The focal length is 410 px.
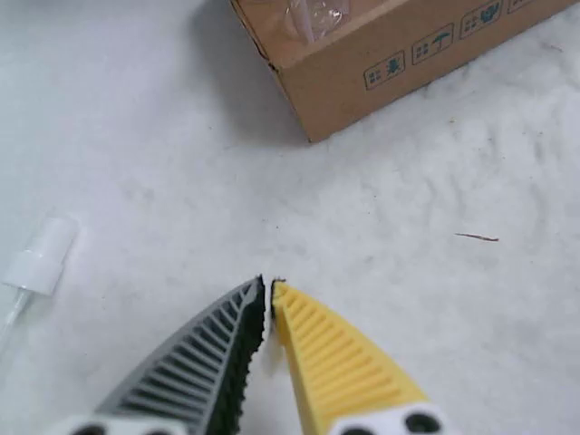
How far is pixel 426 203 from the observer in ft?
0.539

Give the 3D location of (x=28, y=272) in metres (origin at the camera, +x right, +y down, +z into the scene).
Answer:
(-0.125, 0.025, 0.196)

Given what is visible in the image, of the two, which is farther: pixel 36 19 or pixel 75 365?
pixel 36 19

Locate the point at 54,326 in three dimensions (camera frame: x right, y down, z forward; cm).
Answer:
(-11.6, 5.2, 20.1)

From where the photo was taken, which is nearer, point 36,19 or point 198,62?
point 198,62

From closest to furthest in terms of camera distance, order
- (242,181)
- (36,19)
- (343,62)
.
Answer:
1. (343,62)
2. (242,181)
3. (36,19)

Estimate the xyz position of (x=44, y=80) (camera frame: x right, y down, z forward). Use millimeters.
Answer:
(-168, -95, 281)

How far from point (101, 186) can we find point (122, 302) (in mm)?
70

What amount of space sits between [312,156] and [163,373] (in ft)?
0.400

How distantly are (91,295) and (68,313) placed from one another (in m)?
0.015

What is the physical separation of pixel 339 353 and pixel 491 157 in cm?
10.8

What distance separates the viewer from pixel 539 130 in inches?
6.34

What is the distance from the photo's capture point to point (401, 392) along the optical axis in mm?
87

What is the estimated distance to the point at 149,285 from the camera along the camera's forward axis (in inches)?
7.55

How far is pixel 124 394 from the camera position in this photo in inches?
3.40

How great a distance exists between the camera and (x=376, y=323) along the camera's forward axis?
0.503 feet

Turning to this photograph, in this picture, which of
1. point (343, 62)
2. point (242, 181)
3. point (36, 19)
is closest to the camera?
point (343, 62)

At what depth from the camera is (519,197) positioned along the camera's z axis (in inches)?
6.07

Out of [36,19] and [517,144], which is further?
[36,19]

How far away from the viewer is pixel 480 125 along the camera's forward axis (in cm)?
16.9

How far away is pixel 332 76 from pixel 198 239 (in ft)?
0.309

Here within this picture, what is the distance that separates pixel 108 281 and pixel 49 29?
22.1 centimetres

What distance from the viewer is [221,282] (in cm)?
18.0
